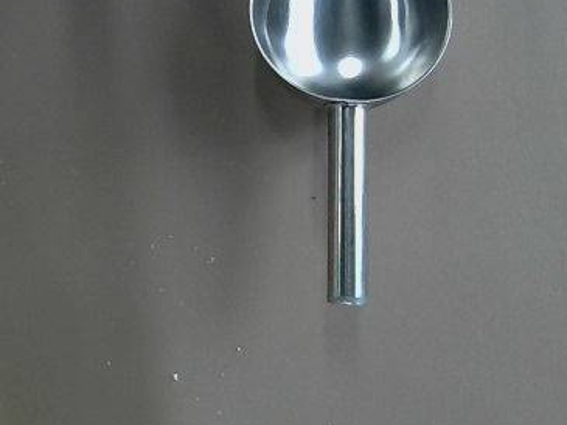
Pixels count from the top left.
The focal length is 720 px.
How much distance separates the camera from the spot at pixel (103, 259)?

Roughly 0.383 m from the viewpoint.

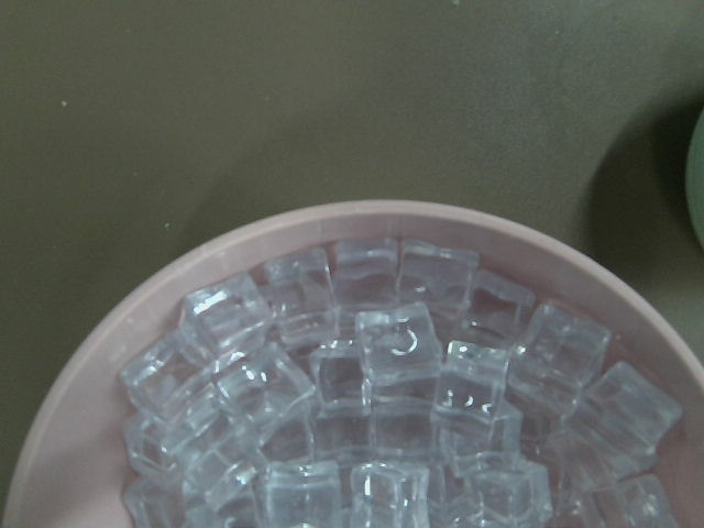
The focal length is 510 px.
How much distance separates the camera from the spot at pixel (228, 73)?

Roughly 0.226 m from the viewpoint.

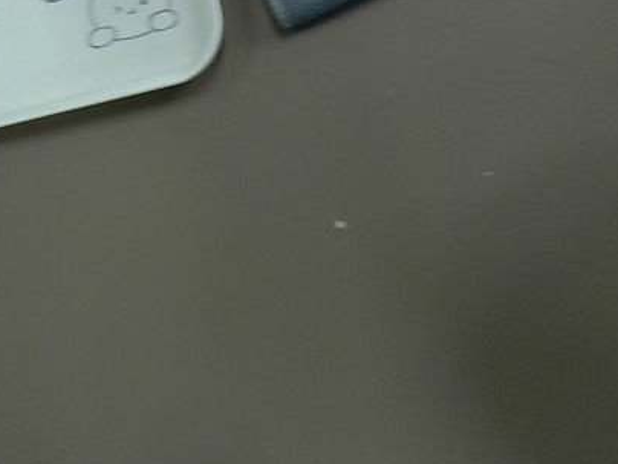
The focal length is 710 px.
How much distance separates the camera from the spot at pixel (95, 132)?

Roughly 0.422 m from the viewpoint.

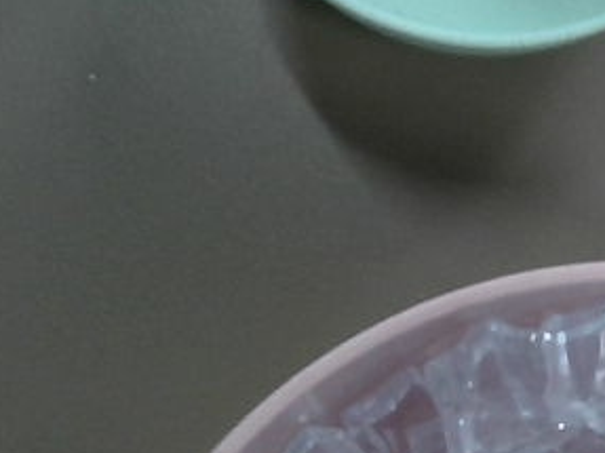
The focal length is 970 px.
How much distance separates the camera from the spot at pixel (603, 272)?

Roughly 0.173 m from the viewpoint.

